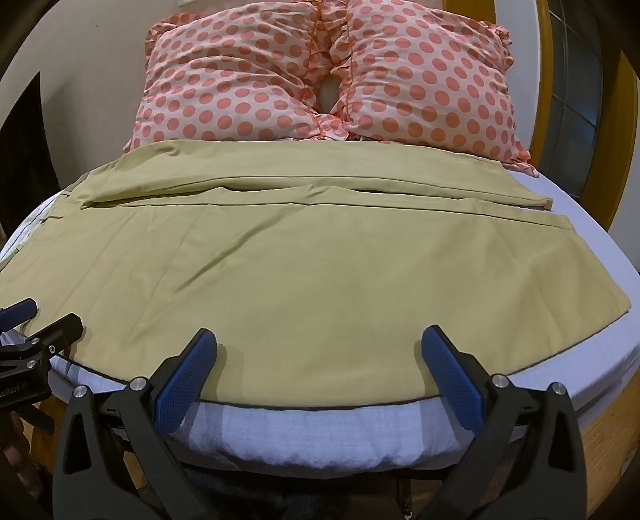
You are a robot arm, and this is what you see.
what is distance of the point at (489, 298) to the camera
Roughly is fine.
138 millimetres
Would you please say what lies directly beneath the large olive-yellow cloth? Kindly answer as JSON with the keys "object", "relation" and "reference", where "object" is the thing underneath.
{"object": "pale blue-white sheet", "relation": "under", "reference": "olive-yellow cloth"}
hey which is further back, the point at (511, 338) or the bed @ (304, 436)
the point at (511, 338)
The point at (294, 185) vs the point at (383, 259): is the first one farther from the camera? Yes or no?
yes
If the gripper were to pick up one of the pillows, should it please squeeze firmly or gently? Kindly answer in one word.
Gently
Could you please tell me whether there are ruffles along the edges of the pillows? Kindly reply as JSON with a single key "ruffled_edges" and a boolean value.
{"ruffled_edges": true}
